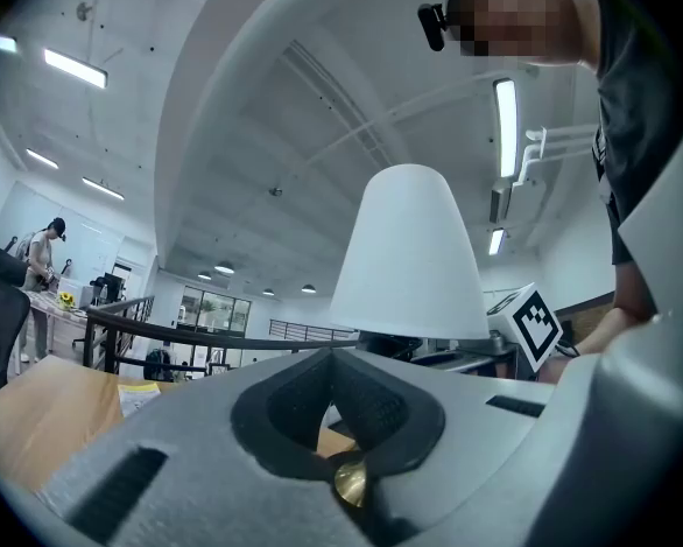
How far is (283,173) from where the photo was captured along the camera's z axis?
2.856 metres

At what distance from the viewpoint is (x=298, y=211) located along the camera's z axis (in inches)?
157.01

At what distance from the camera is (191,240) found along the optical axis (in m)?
5.087

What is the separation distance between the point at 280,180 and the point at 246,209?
58.01 inches

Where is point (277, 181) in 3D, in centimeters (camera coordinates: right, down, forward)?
(-123.7, -180.9, 305.4)

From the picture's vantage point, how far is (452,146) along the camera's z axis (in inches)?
79.36

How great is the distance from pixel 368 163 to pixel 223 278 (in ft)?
23.528

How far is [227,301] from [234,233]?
3.898 meters

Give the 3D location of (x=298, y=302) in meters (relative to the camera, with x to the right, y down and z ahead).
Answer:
(-1.818, 1.270, 7.388)

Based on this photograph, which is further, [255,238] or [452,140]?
[255,238]

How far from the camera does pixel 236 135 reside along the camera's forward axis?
6.682ft

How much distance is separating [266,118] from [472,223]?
477.1 cm

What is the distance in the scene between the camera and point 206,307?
6.500 m

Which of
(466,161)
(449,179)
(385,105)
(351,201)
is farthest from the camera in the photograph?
(351,201)

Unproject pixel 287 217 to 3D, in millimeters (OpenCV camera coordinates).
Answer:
(-1371, -1420, 4194)

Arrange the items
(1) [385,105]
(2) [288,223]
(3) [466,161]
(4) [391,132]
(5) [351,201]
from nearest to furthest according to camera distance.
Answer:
(1) [385,105] → (4) [391,132] → (3) [466,161] → (5) [351,201] → (2) [288,223]

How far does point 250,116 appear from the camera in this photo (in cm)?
175.8

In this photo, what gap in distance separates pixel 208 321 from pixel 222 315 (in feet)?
2.242

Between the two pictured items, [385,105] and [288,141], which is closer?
[385,105]

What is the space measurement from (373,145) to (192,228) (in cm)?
570.4

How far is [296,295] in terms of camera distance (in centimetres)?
741.5

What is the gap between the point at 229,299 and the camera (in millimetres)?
7149

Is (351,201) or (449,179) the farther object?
(351,201)
